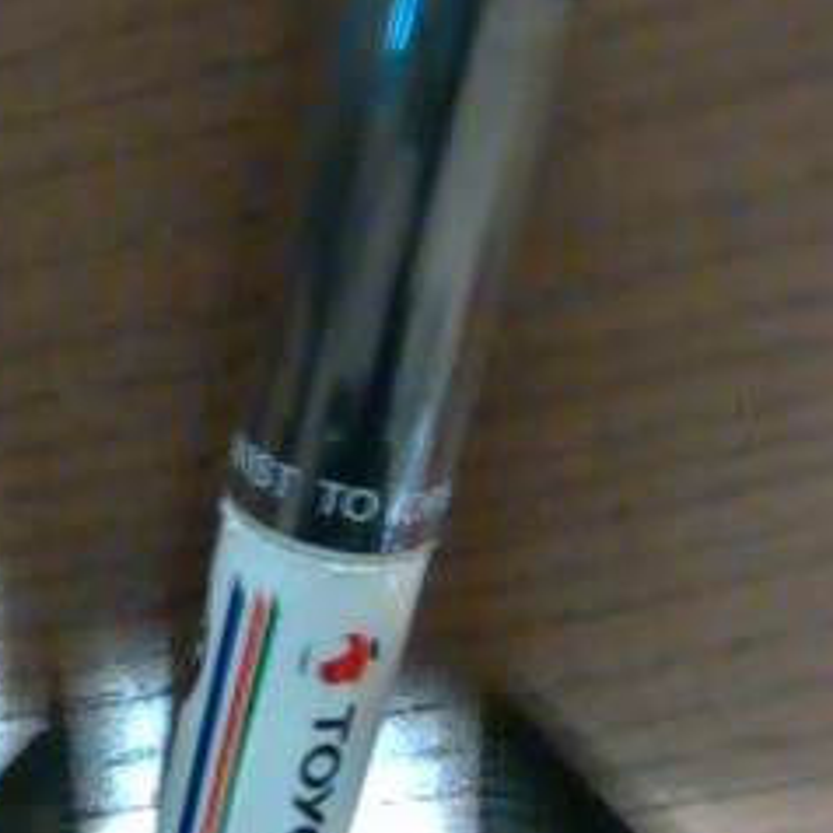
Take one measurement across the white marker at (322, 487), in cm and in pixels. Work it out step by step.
True span ≈ 1.5 cm
Edges: (228, 465), (442, 517)
Apparent span = √((442 − 228)² + (517 − 465)²) = 220 px
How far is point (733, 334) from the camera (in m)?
0.084
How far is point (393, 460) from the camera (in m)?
0.072
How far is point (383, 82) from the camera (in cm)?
6.9
